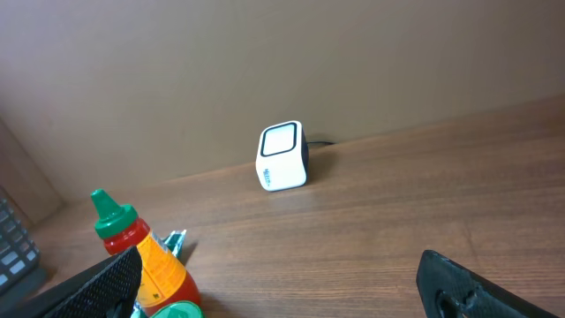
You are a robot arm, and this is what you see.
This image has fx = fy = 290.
[request] Which direction in the picture, left or right, would the bottle at <168, 287> travel if it were pushed directly away from the gripper?
1. left
2. right
[reply] 1. left
[request] Turn the image a quarter turn counterclockwise. Which of the bottle at <168, 287> or the green lid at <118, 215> would then be further left?
1. the green lid
2. the bottle
[reply] 1. the green lid
[request] A curtain is lowered over the photo from its top edge. Which of the green lid or the bottle at <168, 287> gets covered first?
1. the green lid
2. the bottle
[reply] 1. the green lid
[request] Which direction in the camera image, right or left, would you advise sending the gripper so it ends up nearer the green lid?
1. left
2. right
[reply] 1. left
